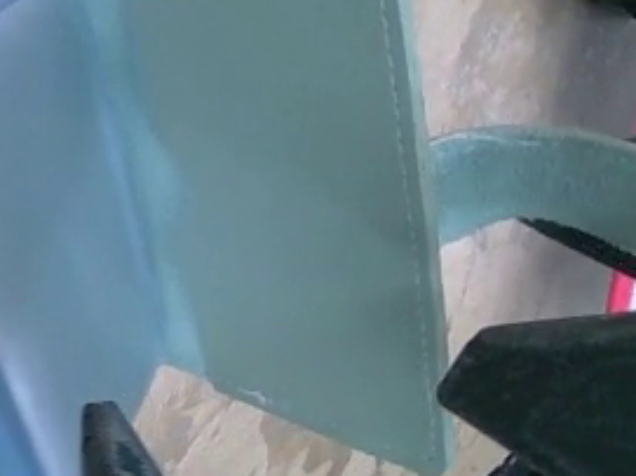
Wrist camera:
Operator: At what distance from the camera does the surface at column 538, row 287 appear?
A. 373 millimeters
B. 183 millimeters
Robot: A.
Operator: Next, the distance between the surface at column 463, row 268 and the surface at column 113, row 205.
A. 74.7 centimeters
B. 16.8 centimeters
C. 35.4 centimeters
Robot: B.
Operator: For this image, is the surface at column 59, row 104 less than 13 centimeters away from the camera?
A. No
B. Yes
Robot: A.
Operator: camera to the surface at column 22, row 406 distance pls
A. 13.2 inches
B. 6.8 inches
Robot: B.
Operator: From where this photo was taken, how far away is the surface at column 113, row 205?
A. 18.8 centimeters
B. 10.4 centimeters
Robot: A.
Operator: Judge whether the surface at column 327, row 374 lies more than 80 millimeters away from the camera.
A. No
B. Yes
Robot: B.
